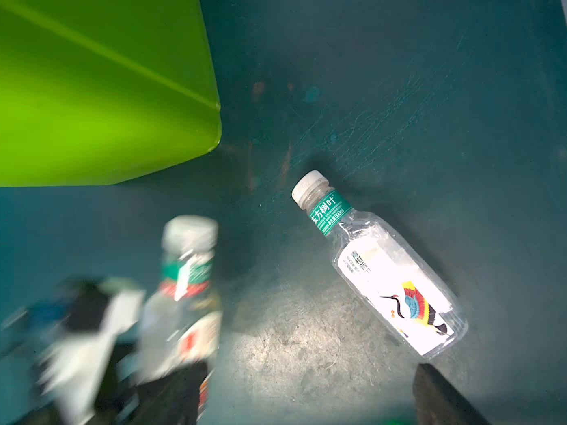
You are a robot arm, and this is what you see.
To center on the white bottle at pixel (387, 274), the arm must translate right.
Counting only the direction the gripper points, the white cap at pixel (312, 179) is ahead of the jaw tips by 21.2 centimeters.
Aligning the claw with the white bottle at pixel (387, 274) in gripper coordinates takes 8.4 centimeters to the right and 6.8 centimeters down.
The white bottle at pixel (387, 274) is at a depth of 25.8 centimeters.
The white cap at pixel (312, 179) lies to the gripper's right.
